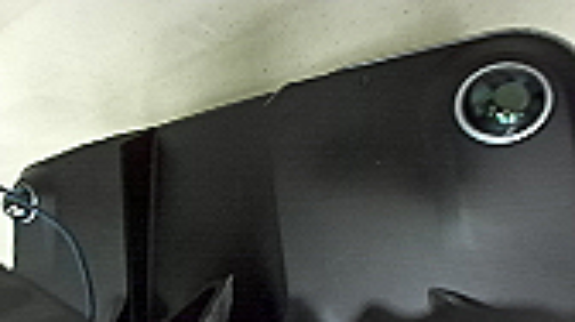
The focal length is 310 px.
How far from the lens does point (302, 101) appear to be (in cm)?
26.1

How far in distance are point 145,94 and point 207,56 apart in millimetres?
176

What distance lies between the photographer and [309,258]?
9.82 inches

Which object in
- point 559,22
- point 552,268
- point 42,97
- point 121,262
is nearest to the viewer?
point 552,268

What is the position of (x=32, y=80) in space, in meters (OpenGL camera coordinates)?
(-0.687, 0.216, -0.833)

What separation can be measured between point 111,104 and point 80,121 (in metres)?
0.118

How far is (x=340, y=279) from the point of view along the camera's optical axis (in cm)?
23.9

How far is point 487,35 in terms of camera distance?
209 mm

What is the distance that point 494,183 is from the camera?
0.204m

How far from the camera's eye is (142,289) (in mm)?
345

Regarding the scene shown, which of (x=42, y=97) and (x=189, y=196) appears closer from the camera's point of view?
(x=189, y=196)

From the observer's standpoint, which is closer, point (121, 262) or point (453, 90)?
point (453, 90)

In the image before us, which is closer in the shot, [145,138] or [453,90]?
[453,90]

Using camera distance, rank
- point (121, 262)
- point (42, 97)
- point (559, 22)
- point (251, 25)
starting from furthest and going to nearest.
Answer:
point (42, 97)
point (251, 25)
point (559, 22)
point (121, 262)

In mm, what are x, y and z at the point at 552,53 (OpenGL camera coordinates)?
(168, 68, -194)

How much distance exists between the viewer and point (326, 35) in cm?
52.6

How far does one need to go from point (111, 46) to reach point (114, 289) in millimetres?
597

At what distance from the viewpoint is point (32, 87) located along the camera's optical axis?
834mm

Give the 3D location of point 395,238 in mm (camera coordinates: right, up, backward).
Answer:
(80, -57, -227)

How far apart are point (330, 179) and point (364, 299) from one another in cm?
9.4

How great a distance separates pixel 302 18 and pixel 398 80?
368 millimetres

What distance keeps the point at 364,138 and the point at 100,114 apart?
0.715m

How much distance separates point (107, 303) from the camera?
1.119ft
